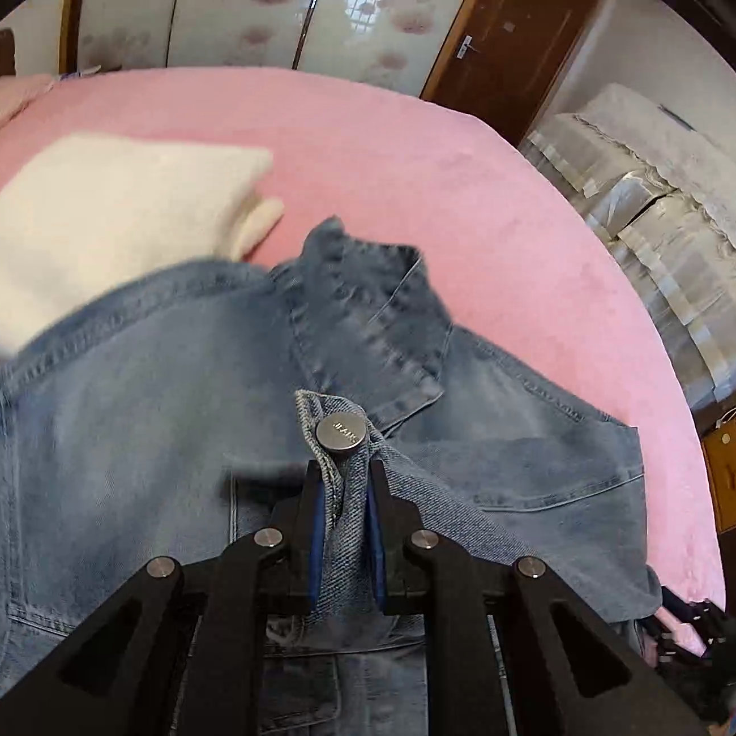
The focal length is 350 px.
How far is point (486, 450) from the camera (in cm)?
23.8
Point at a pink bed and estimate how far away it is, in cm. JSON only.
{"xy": [397, 170], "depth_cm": 46.6}
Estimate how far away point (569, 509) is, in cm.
23.0
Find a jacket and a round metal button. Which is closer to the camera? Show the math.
Jacket: pixel (125, 431), depth ≈ 16.3 cm
Round metal button: pixel (343, 435), depth ≈ 11.7 cm
Comparison: 11.7 < 16.3
Closer to the camera: round metal button
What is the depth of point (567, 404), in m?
0.290
